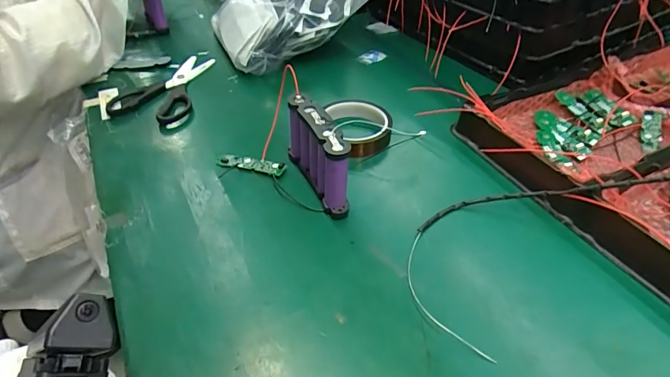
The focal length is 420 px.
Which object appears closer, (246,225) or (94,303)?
(94,303)

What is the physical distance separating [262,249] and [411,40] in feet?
1.615

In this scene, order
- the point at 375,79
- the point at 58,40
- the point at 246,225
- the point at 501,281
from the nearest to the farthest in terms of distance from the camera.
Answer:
the point at 501,281, the point at 246,225, the point at 58,40, the point at 375,79

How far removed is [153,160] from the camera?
1.576ft

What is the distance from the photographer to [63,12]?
56.8cm

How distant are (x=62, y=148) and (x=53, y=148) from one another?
21mm

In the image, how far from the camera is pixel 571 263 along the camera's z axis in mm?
380

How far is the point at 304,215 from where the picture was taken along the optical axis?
1.388 ft

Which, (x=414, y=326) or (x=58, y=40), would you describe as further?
(x=58, y=40)

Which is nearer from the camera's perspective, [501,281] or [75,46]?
[501,281]

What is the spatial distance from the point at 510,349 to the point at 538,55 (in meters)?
0.411

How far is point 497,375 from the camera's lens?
30.3cm

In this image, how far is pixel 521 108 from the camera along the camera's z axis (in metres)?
0.543

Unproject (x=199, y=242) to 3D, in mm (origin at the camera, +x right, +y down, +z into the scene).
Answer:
(-128, 51, 391)

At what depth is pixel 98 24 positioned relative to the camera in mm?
615

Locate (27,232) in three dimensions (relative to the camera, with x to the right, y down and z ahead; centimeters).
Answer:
(-51.1, 7.3, 67.4)

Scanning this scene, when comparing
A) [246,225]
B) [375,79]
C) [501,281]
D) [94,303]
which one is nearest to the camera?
[94,303]

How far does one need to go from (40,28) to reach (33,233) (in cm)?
34.2

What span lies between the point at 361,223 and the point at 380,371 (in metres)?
0.146

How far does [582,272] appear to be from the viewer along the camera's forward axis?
37.3cm

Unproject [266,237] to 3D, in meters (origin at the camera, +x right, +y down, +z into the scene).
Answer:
(-0.066, 0.047, 0.400)

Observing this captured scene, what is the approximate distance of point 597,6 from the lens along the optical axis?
575 millimetres

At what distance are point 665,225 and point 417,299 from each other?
256 millimetres
